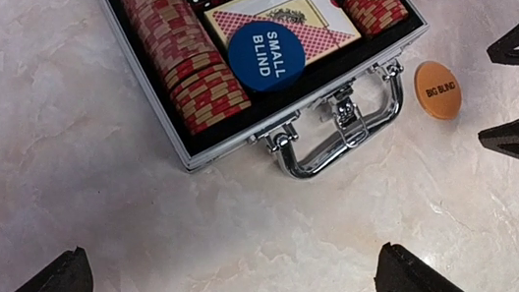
To line the gripper up with the handle at (335, 138), it needs to move 72 mm right.
Lining my fingers up with the orange button at (436, 90) takes a sideways move of 169 mm right.
Looking down the gripper's axis, the fingertips are behind the handle at (335, 138) by 129 mm.
